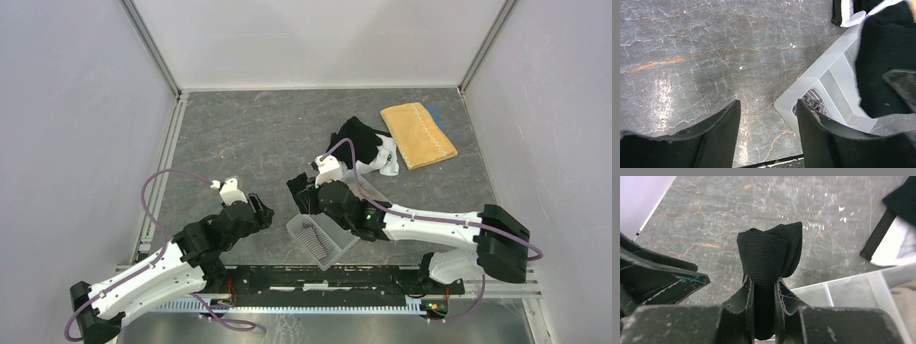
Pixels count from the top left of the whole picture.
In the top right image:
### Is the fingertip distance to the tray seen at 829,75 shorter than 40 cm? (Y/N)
Y.

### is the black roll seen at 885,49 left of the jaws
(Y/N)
N.

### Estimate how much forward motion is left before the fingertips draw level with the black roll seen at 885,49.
3.0 cm.

